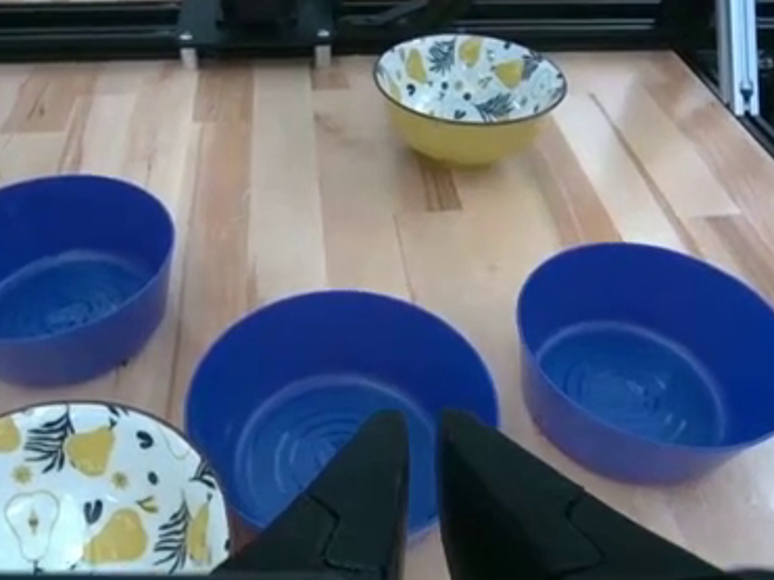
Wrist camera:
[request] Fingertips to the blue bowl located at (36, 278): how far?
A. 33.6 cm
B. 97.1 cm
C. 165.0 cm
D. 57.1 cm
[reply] A
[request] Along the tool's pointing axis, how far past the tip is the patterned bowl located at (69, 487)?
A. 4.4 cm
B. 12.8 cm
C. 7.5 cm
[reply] B
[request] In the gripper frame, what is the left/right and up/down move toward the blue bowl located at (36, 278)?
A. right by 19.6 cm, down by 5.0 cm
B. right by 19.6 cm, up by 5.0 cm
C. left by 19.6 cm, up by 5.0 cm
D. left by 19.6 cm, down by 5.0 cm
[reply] D
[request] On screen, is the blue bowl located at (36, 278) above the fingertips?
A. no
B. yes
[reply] B
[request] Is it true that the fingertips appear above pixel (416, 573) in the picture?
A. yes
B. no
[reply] A
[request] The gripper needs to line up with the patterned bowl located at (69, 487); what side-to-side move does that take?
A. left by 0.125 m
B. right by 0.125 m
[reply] A
